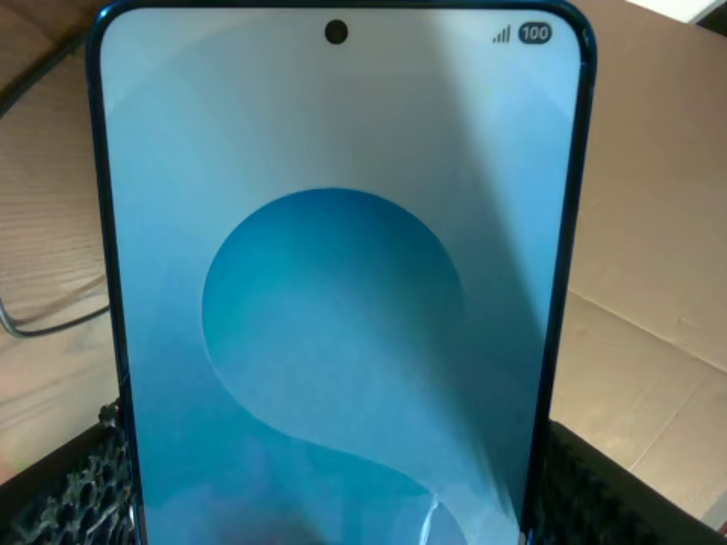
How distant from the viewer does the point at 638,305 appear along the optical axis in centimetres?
76.5

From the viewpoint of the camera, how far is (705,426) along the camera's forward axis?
76.5 centimetres

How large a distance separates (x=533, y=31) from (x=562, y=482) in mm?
73

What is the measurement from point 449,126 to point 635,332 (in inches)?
32.01

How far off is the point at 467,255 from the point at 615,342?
2.641 ft

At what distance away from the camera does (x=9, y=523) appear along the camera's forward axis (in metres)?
0.061

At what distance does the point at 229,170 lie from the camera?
7.7 centimetres

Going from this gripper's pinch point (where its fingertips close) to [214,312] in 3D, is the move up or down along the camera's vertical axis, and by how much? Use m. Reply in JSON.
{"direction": "up", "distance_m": 0.027}

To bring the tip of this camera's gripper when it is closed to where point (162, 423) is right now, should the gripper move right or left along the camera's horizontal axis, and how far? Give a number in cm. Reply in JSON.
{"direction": "left", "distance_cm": 3.0}

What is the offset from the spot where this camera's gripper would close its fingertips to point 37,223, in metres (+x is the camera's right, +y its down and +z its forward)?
(-0.187, -0.063, 0.184)

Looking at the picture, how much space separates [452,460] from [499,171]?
5.2 cm

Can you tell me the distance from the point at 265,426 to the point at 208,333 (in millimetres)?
20

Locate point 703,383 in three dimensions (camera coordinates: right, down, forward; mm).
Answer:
(507, 166, 756)

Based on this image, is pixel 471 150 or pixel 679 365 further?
pixel 679 365

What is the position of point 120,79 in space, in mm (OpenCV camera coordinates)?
(-37, -29, 73)

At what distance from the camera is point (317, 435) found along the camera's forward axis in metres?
0.089

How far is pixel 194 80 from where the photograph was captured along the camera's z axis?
0.240ft

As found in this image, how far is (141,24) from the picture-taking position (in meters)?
0.071

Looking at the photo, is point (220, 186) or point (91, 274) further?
point (91, 274)

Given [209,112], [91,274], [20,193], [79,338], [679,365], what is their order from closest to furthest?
[209,112], [20,193], [91,274], [79,338], [679,365]

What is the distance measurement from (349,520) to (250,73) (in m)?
0.081

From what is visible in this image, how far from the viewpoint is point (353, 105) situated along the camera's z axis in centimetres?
7.5

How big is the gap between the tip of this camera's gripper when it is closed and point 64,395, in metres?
0.396

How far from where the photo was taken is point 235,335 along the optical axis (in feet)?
0.274

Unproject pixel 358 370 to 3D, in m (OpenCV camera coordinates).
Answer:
(-0.001, 0.017, 0.086)

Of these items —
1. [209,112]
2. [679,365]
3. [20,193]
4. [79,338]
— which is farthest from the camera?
[679,365]

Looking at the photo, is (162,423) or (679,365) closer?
(162,423)
